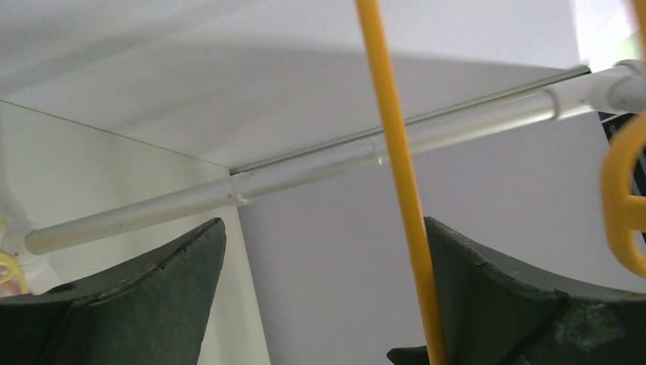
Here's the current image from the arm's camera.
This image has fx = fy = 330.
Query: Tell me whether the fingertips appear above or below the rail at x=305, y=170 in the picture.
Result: below
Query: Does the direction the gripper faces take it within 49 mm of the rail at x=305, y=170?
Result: no
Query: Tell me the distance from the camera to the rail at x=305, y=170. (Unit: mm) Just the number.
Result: 260
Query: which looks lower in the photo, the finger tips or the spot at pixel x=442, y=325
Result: the spot at pixel x=442, y=325
